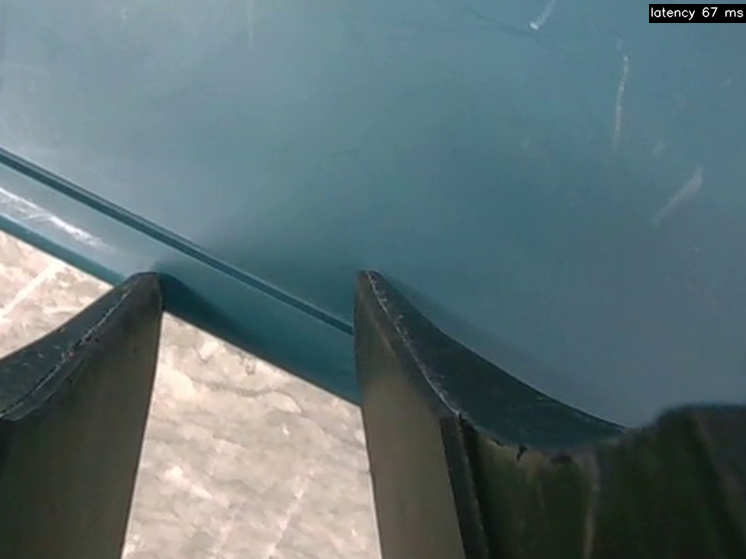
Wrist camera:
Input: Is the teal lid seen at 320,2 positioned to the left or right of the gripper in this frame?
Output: Right.
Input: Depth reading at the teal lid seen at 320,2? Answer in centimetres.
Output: Approximately 14 cm.
